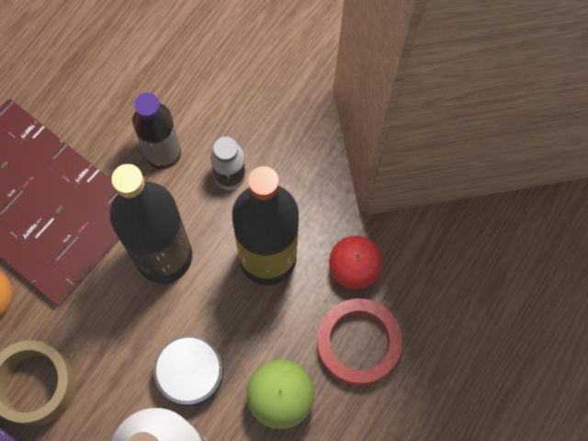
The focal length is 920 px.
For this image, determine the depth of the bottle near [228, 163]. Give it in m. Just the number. 1.163
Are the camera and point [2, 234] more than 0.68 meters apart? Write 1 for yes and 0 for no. 1
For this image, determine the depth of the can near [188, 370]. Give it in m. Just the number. 1.133
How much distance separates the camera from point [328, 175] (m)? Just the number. 1.249
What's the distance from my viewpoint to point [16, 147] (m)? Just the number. 1.239
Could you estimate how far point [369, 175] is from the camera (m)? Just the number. 1.089
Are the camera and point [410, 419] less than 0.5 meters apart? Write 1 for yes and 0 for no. 0
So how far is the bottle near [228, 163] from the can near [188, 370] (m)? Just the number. 0.263
